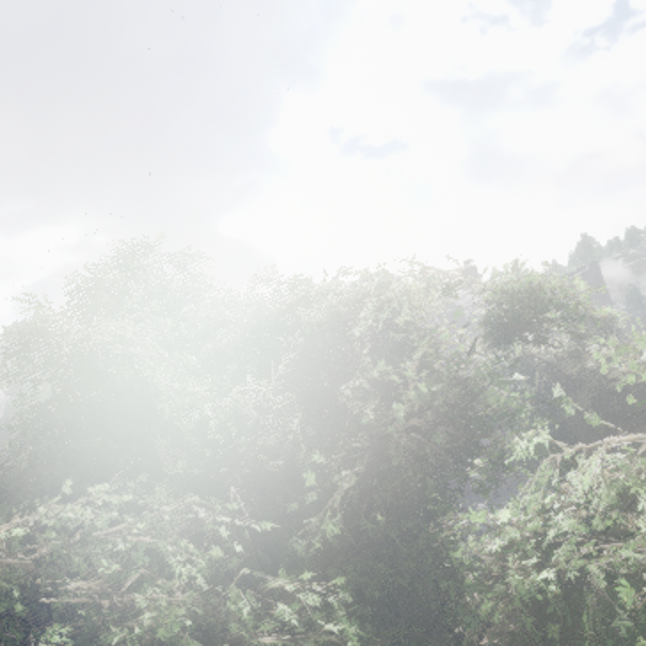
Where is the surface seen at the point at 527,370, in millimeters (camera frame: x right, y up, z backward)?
(5867, -1250, -17597)

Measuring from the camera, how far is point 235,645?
2911 millimetres

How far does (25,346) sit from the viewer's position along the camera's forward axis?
4.33 metres

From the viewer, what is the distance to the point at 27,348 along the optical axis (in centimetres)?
445

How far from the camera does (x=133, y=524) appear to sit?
8.04 ft

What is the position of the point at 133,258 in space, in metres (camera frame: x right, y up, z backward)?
(-3.22, 1.10, -9.26)

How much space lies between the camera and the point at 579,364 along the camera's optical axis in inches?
636

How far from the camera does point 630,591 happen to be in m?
1.93

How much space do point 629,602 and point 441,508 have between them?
90.7 inches

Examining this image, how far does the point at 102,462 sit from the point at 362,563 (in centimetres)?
196

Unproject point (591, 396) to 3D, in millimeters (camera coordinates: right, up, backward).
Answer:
(6589, -1713, -15268)

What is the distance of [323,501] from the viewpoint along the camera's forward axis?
5.00m

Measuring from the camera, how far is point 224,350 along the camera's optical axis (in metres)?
7.15

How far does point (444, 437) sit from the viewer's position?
3.42 metres
